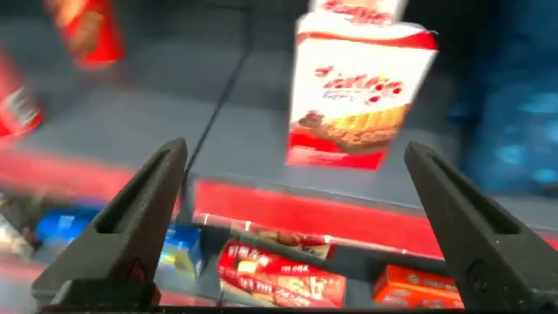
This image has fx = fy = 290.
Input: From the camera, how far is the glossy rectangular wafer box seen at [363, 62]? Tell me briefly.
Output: I'd estimate 0.228 metres.
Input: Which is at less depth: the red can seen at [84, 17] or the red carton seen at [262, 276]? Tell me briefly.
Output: That's the red can.
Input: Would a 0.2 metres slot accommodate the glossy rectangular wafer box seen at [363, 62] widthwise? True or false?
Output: True
